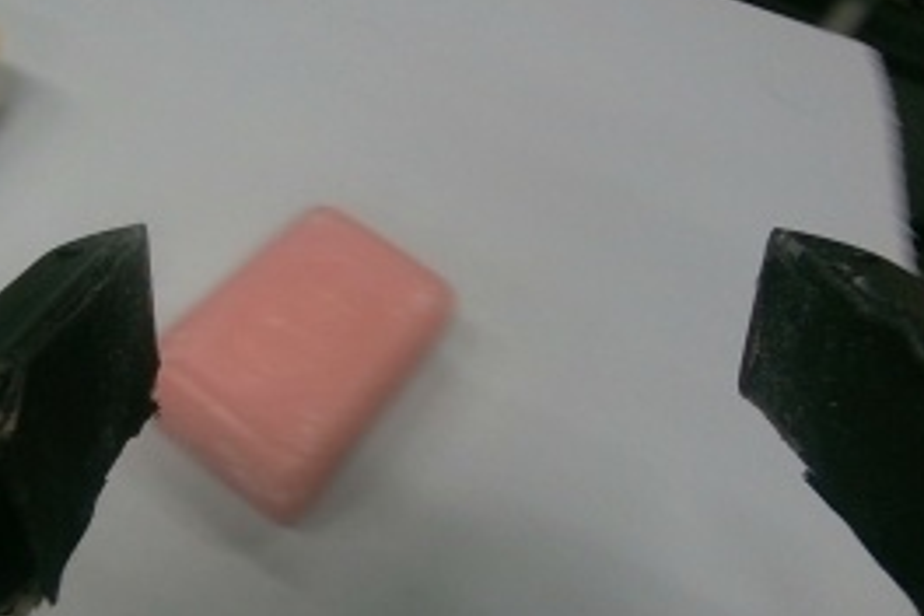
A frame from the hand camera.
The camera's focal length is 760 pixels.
Swinging the camera left or right would put the pink soap bar farther from the centre of view. Which is it? -> right
A crop window starts centred on the image; to bring it closer to the pink soap bar, should it slide left or right? -> left
